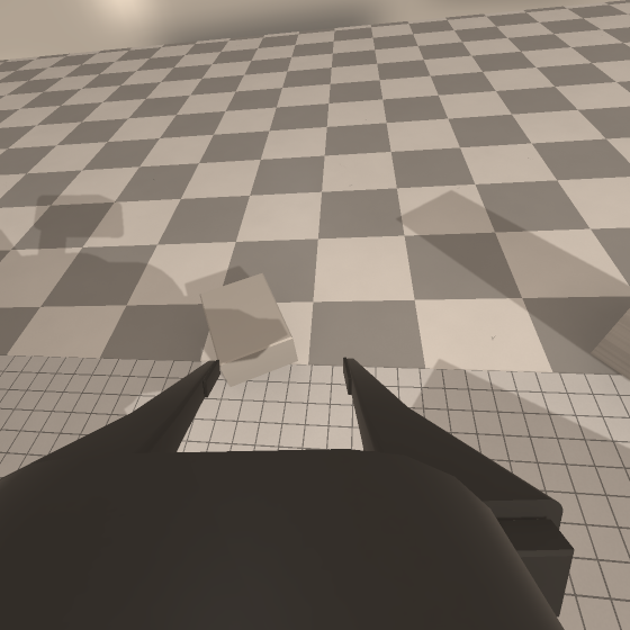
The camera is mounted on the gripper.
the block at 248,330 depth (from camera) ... 17.4 centimetres
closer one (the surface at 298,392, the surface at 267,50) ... The surface at 298,392
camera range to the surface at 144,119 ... 40.8 centimetres
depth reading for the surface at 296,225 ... 25.8 centimetres
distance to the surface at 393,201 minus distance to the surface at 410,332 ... 7.5 centimetres
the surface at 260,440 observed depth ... 16.0 centimetres
